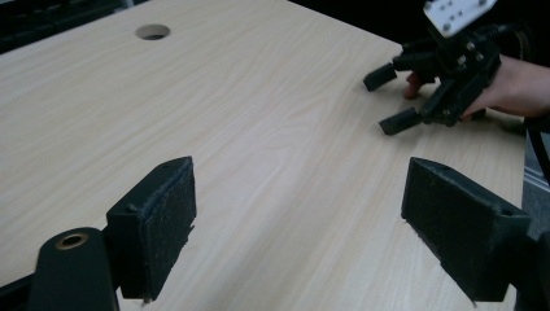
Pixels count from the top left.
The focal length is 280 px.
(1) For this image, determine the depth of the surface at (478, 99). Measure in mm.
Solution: 299
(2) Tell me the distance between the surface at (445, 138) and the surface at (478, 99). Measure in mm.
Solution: 58
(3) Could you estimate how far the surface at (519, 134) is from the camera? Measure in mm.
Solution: 360
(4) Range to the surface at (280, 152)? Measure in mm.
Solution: 299
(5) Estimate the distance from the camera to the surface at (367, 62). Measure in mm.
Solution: 429
